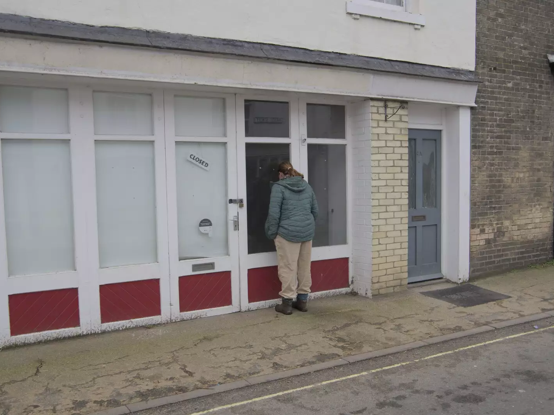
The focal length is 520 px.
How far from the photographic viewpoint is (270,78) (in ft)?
19.3

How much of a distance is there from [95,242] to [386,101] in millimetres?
4118

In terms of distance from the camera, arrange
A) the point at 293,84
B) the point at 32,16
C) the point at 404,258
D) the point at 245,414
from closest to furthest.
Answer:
the point at 245,414
the point at 32,16
the point at 293,84
the point at 404,258

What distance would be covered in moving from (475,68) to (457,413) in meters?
5.59

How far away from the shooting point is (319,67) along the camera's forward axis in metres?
6.18

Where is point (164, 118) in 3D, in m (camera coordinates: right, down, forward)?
(-1.25, -1.00, 5.76)

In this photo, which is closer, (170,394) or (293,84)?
(170,394)

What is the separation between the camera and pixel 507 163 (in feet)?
26.6

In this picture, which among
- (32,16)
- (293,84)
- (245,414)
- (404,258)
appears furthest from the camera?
(404,258)

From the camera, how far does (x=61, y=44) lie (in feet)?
15.7

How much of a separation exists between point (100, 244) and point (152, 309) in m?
0.92

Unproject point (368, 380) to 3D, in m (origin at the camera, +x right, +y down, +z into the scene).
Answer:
(0.80, 1.51, 4.49)

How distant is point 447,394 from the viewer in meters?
4.18

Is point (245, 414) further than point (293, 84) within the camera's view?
No

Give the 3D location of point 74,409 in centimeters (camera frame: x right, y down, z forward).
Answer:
(-155, 154, 395)

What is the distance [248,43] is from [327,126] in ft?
5.42

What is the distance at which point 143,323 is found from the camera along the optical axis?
5.73 meters

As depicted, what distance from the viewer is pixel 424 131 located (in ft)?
25.1

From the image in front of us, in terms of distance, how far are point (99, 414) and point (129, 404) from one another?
24cm

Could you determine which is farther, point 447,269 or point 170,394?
point 447,269

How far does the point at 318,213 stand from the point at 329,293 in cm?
113

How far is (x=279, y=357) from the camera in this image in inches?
196

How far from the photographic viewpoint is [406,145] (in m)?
7.18
